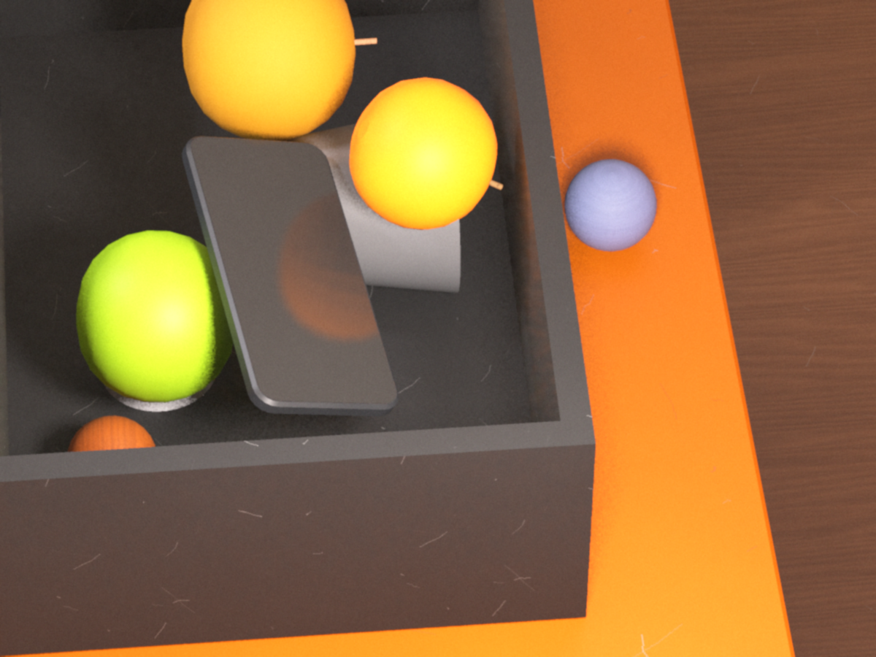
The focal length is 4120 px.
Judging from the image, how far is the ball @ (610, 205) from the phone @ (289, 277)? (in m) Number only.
0.18
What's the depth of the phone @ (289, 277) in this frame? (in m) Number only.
1.79
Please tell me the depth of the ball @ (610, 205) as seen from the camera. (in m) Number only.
1.89
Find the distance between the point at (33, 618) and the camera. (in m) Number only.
1.75
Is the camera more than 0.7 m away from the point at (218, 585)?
yes
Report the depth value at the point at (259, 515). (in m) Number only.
1.71
